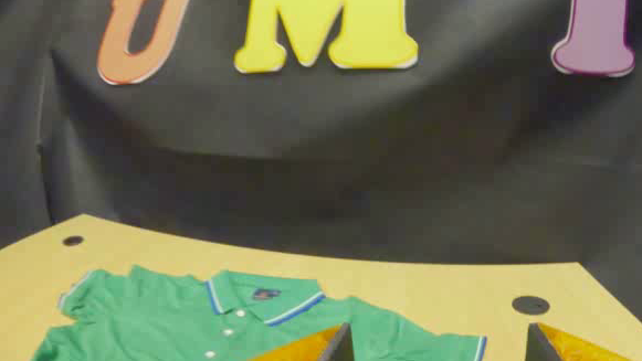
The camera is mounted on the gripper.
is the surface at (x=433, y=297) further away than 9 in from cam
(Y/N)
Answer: Y
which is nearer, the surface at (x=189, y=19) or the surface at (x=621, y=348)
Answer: The surface at (x=621, y=348) is closer to the camera.
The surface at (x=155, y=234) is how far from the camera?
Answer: Somewhere near 30.0 in.
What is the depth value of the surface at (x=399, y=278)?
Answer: 20.6 in from the camera.
